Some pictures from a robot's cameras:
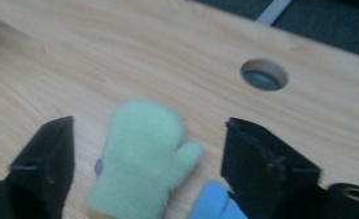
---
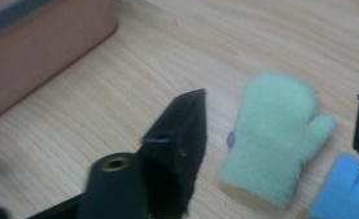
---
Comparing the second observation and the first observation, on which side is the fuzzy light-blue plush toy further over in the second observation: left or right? right
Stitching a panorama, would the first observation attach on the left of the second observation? no
